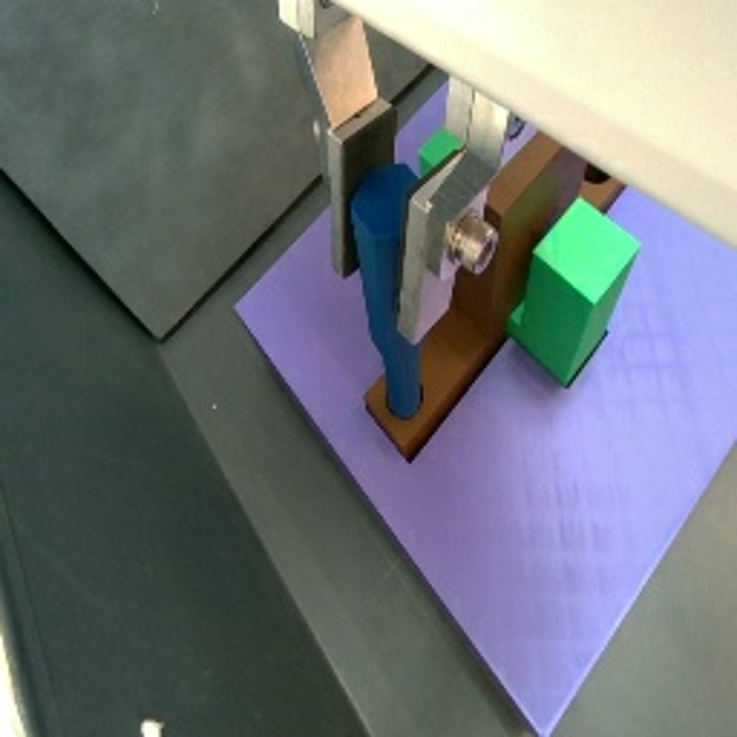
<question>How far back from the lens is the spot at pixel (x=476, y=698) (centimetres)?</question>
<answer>22.7</answer>
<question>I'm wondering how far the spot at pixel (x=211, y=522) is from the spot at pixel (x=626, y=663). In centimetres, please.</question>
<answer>22.2</answer>
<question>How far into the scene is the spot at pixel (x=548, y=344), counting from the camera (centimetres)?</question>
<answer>21.3</answer>
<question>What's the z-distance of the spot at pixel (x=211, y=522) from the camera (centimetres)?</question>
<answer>25.3</answer>
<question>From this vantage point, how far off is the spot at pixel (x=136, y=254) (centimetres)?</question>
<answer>33.1</answer>
